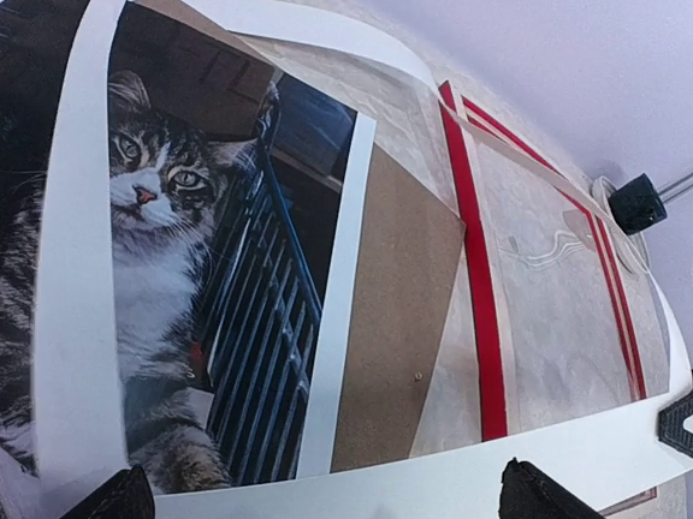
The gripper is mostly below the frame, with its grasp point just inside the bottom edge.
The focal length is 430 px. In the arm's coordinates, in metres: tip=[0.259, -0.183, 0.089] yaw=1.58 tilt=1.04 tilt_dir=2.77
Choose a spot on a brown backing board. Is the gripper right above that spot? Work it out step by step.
Brown backing board: at (412, 236)
Going straight down, the gripper lands at: (219, 490)
Error right in the picture ≈ 0.123 m
Error up in the picture ≈ 0.161 m
Picture right, in the arm's axes = (cos(yaw), sin(yaw)) = (cos(1.58), sin(1.58)) = (-0.009, 1.000)
Picture up, in the arm's axes = (-sin(yaw), cos(yaw)) = (-1.000, -0.009)
Move = error right * picture right + error up * picture up = 0.123 * (-0.009, 1.000) + 0.161 * (-1.000, -0.009) = (-0.162, 0.122) m
Goal = tip + move = (0.259, -0.183) + (-0.162, 0.122) = (0.097, -0.061) m
Distance to move = sqrt((-0.162)^2 + 0.122^2) = 0.203 m
Lined up (within 0.02 m)? 0.203 >= 0.02, so no
